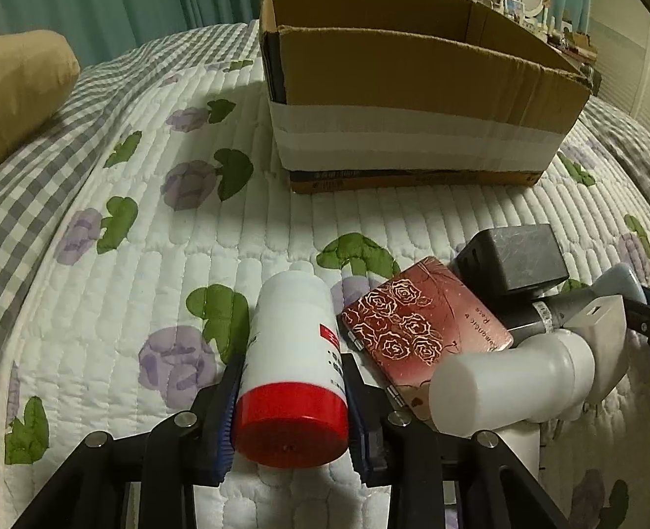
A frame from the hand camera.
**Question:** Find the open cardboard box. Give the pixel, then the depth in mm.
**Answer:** (x=409, y=100), 134 mm

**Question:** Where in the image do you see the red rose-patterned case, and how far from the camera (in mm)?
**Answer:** (x=425, y=328), 141 mm

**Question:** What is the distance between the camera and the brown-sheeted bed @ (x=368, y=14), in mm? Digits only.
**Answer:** Not visible.

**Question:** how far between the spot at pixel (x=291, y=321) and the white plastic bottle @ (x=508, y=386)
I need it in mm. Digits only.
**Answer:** 85

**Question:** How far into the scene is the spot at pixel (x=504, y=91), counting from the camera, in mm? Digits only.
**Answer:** 125

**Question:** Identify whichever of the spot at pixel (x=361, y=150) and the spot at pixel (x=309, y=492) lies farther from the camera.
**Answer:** spot at pixel (x=361, y=150)

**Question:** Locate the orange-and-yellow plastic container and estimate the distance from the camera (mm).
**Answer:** Not in the image.

